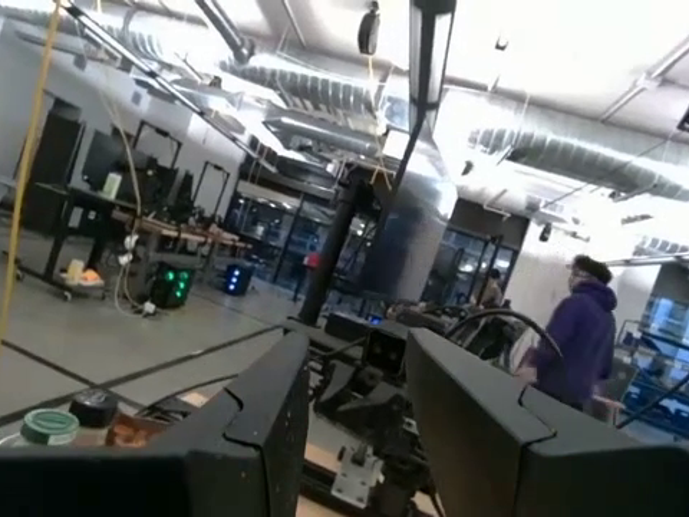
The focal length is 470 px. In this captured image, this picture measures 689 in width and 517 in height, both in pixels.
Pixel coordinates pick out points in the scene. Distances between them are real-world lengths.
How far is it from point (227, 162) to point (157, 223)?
4.513 feet

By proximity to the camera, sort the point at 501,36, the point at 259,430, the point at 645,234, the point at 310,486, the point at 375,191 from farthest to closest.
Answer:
the point at 645,234 → the point at 501,36 → the point at 375,191 → the point at 310,486 → the point at 259,430

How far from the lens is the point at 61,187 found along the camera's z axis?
4.049 m

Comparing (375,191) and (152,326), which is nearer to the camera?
(375,191)

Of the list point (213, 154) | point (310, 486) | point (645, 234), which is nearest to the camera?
point (310, 486)

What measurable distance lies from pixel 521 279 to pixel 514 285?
9.5cm

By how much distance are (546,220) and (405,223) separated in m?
4.423

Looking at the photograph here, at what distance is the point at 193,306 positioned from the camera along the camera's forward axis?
5.002 metres

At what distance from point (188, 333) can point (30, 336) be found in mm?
1415

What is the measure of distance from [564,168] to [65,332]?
4161 millimetres

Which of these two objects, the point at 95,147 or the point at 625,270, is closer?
the point at 95,147

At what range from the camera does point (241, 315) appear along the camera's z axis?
5316 millimetres

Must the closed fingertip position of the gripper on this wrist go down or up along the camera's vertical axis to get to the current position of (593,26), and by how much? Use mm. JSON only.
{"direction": "up", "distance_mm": 1484}

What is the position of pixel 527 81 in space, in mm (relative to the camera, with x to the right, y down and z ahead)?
(1453, -1416, 3819)

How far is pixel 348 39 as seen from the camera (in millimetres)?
4059

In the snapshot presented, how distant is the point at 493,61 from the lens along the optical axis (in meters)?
3.710

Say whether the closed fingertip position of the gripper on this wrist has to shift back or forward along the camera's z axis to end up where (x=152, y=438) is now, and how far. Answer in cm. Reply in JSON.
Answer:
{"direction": "forward", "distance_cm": 31.8}

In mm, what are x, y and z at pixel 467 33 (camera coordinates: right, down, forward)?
(892, -1647, 3477)

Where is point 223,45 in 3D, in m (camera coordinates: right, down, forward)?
(-1.161, -2.033, 4.358)

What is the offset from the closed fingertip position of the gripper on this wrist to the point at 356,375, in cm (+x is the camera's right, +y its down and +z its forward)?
(1.0, 10.1, 37.3)

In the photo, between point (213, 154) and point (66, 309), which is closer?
point (66, 309)

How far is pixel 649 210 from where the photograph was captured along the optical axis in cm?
470.3

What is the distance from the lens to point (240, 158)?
5.483 m

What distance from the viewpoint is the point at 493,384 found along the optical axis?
78mm

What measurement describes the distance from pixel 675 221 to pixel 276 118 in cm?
418.0

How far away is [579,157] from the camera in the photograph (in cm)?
397.5

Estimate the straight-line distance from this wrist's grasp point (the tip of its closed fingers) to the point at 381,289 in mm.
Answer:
997
